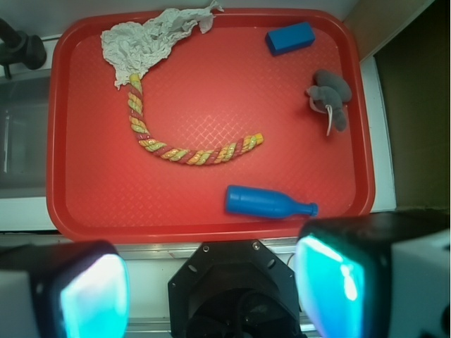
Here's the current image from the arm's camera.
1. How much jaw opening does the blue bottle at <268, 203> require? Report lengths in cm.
Close to 3.2 cm.
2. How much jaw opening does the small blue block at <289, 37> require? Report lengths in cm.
Close to 3.4 cm.
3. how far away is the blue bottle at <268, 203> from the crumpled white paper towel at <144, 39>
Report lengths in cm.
Roughly 26.8 cm.
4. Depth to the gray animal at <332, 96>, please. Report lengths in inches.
Maybe 11.4 in.
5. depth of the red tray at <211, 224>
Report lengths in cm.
The camera is 28.9 cm from the red tray at <211, 224>.
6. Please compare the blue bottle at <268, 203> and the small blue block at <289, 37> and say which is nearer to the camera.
Closer: the blue bottle
